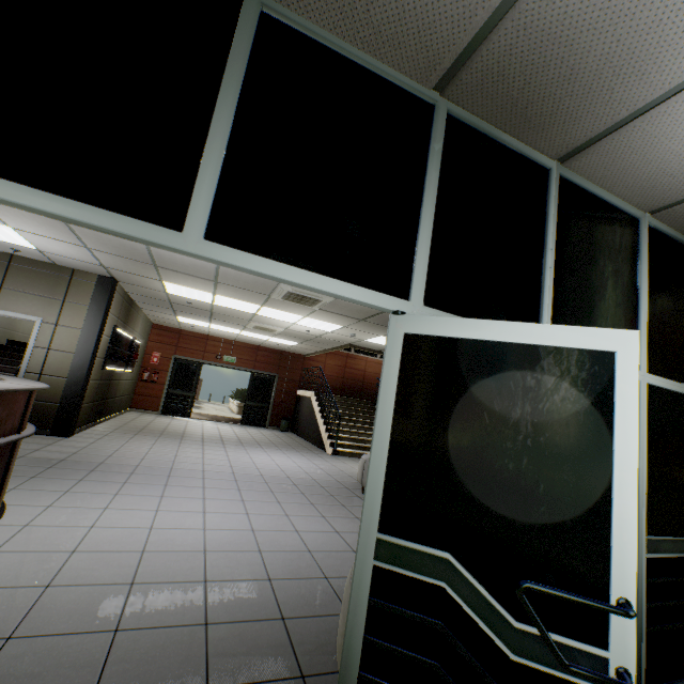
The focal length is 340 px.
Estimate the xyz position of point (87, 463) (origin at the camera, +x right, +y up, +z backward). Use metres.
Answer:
(-3.85, -1.83, -5.17)

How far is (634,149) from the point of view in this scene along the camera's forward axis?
6.83ft

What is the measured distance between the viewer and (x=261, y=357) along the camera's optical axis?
14.3 metres

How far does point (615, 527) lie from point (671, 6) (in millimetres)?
2090

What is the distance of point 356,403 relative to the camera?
12.8 meters

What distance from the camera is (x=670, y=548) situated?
2.35m

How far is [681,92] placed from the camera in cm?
172

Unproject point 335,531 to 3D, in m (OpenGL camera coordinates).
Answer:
(-0.08, -2.26, -4.07)

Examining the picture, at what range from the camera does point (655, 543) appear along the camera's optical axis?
90.4 inches

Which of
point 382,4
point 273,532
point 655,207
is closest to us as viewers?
point 382,4

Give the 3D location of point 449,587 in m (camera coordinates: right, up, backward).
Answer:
(0.44, -1.00, -1.39)

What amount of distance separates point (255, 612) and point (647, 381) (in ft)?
10.4

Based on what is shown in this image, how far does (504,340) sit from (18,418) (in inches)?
153

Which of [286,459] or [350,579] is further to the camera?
[286,459]

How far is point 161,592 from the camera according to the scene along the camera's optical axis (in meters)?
2.41

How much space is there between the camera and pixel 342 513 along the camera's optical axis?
4.79m

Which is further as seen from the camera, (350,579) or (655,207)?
(655,207)

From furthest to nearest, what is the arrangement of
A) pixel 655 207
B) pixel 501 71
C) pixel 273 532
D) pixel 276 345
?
pixel 276 345
pixel 273 532
pixel 655 207
pixel 501 71

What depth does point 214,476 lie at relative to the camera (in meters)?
5.62

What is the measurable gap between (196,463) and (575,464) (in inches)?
250

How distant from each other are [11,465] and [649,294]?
5.52 meters

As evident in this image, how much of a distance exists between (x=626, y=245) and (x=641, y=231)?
0.64 feet

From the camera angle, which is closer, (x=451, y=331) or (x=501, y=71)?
(x=451, y=331)
